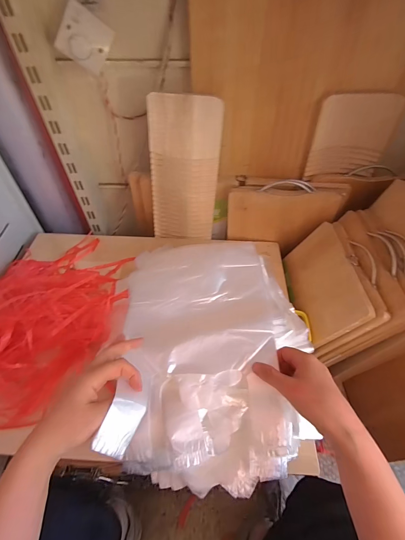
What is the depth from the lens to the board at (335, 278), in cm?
61.4
